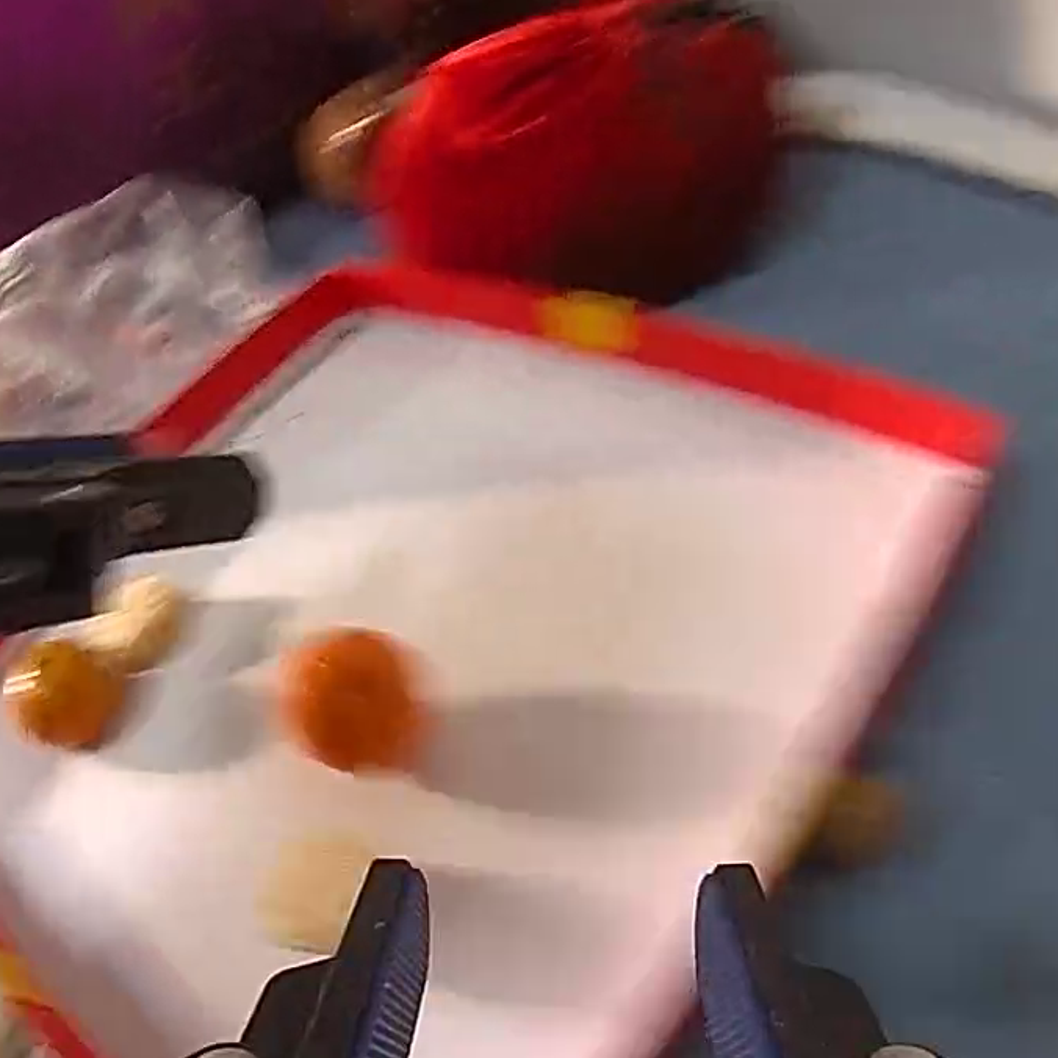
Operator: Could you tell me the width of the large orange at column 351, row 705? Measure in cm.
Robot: I'd put it at 3.5 cm.
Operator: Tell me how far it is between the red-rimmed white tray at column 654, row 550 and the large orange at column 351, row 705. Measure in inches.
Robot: Close to 3.8 in.
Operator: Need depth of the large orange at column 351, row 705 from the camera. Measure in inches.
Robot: 9.1 in or so.
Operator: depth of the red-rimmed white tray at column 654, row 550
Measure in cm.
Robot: 27.1 cm or so.
